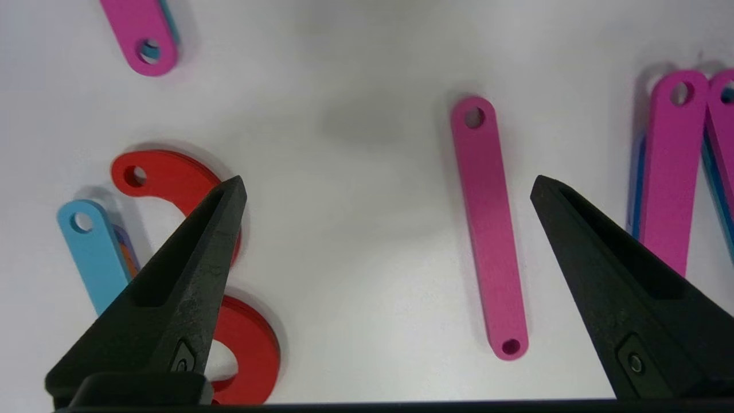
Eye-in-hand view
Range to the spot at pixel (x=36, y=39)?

About 15.3 cm

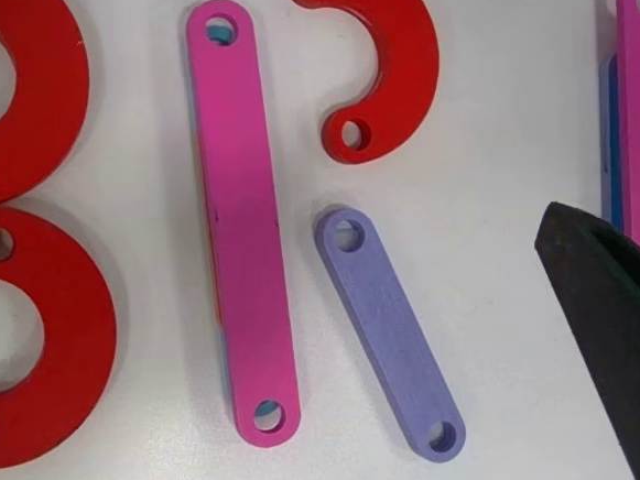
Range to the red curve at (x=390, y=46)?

About 23.1 cm

